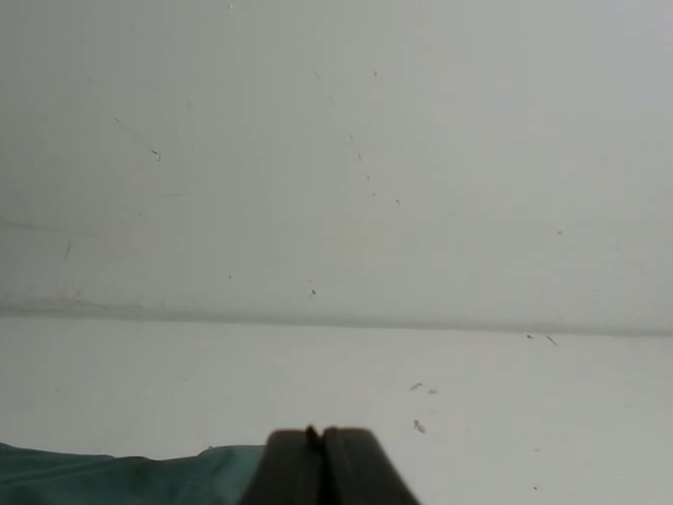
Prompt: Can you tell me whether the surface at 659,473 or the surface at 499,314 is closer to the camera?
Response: surface at 659,473

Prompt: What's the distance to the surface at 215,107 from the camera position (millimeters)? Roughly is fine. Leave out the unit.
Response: 846

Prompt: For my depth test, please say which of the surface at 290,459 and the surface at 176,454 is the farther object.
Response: surface at 176,454

